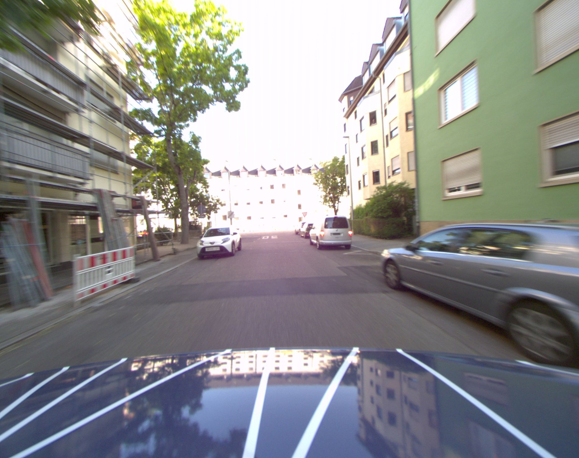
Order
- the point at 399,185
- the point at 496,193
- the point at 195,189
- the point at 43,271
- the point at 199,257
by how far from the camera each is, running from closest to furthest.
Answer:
1. the point at 43,271
2. the point at 496,193
3. the point at 199,257
4. the point at 399,185
5. the point at 195,189

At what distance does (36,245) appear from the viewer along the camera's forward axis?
18.4 ft

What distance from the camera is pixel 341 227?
13.5 metres

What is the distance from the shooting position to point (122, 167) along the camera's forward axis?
41.4ft

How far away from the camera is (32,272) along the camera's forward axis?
5.35 metres

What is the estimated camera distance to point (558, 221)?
6.61m

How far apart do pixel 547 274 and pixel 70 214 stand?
13.0 metres

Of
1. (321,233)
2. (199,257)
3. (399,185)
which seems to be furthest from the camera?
(399,185)

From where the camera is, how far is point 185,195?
46.5 feet

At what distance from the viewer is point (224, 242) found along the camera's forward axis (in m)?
11.6

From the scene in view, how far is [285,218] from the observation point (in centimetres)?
5264

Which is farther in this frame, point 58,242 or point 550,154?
point 58,242

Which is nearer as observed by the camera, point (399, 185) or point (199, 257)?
point (199, 257)

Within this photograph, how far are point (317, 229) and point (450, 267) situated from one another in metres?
9.79

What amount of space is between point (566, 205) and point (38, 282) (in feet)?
41.5

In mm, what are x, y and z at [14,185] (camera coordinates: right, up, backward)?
(-7680, 1206, -6306)

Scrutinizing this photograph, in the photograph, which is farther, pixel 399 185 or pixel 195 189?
pixel 195 189

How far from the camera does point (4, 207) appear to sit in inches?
222

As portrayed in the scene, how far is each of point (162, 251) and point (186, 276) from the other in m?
8.57

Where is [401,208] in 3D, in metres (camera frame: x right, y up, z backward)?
(7.46, 1.37, -17.27)

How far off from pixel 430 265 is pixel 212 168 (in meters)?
53.2

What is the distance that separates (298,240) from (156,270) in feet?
40.4

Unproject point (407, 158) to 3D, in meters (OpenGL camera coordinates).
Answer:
(7.91, 4.79, -17.26)
